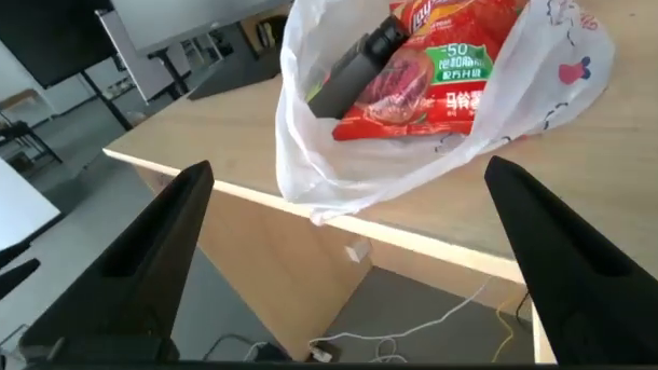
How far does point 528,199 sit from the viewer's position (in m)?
0.103

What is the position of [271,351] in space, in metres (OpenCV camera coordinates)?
(-0.219, 0.632, 1.341)

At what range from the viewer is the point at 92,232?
2.462m

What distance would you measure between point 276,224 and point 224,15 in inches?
23.38

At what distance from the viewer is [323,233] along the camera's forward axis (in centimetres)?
119.6

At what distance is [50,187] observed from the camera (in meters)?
3.418

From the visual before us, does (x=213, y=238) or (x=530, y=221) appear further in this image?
(x=213, y=238)

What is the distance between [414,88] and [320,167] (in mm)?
106

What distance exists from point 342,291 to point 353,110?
43.53 inches

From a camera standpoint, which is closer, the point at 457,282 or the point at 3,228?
the point at 457,282

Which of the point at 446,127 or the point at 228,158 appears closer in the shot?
the point at 446,127

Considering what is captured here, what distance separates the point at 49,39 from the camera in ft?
9.262

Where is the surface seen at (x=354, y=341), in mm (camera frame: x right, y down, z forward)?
(93, 567, 1279)

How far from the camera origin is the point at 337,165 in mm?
305

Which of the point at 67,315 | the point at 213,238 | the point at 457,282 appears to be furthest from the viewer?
the point at 457,282

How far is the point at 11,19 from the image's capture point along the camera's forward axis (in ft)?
8.703

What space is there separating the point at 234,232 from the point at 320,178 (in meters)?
0.735

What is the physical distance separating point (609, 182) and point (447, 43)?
0.517ft

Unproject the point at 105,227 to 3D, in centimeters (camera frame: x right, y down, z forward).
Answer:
(-156.5, 29.5, 245.2)

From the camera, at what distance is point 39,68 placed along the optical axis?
2819mm

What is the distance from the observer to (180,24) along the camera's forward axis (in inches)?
27.76

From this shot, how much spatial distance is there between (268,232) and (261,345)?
60.7cm

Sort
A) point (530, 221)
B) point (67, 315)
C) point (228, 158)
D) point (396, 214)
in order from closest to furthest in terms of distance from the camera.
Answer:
point (67, 315) < point (530, 221) < point (396, 214) < point (228, 158)
